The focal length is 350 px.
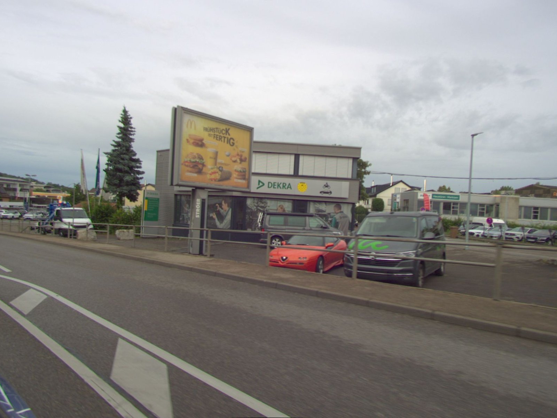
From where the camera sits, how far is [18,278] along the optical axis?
311 inches

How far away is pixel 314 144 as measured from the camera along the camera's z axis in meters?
22.2

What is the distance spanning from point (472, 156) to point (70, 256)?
1952 centimetres

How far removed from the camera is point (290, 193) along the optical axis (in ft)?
72.4

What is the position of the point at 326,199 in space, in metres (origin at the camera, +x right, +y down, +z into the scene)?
(3.04, -0.57, 22.32)

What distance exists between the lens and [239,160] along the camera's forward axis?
48.5 feet

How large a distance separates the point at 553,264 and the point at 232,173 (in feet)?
40.9

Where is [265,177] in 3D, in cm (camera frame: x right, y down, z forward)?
(-85, -198, 2214)

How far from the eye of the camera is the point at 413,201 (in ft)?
199

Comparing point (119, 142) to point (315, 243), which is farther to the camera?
point (119, 142)

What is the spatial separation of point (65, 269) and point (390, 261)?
8.34 meters

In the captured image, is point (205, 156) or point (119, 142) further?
point (119, 142)

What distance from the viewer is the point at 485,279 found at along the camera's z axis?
10.5 m

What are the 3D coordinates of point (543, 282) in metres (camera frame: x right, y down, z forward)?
(7.49, 2.02, 10.00)

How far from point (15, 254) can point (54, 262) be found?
3.45m

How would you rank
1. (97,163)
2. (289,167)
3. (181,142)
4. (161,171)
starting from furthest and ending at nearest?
(97,163) → (161,171) → (289,167) → (181,142)

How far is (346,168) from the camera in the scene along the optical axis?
2246 cm

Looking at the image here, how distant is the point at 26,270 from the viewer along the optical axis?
9130 mm

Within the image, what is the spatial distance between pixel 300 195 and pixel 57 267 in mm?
14793

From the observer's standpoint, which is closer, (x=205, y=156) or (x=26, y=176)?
(x=205, y=156)

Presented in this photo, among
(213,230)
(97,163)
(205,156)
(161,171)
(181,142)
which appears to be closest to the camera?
(213,230)

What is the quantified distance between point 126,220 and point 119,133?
8.90 m

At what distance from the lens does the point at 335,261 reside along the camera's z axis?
11783 mm
